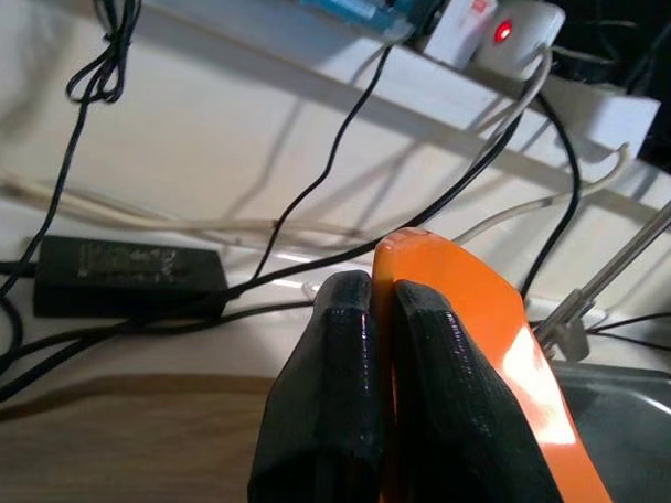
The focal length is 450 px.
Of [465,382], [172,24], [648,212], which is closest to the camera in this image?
[465,382]

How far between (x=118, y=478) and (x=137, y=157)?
217 mm

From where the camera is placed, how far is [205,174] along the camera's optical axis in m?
0.358

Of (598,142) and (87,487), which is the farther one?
(598,142)

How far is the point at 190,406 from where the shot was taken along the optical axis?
291 mm

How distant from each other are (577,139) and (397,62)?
19.5cm

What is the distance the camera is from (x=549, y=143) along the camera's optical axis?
0.393 metres

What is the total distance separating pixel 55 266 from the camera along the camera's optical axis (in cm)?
30.5

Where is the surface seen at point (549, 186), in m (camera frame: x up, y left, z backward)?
(0.069, -0.228, -0.472)

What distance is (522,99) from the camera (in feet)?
1.119

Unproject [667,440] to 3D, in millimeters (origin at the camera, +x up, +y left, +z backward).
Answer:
(-253, -442, -585)

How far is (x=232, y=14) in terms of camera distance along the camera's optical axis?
27.5 centimetres

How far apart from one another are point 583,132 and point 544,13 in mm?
103

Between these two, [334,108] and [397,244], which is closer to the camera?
[397,244]

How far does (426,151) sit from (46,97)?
295 millimetres

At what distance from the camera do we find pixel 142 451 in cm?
25.6

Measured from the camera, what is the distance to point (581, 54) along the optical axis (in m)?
0.402

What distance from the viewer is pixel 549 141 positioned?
0.392 metres

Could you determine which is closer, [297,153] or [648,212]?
[297,153]

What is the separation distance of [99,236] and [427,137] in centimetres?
28.5

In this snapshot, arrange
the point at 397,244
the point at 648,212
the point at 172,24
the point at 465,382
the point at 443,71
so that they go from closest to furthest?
the point at 465,382 → the point at 397,244 → the point at 172,24 → the point at 443,71 → the point at 648,212

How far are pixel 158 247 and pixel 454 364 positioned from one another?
337 mm

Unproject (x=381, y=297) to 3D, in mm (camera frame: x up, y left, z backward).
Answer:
(-10, -10, -95)
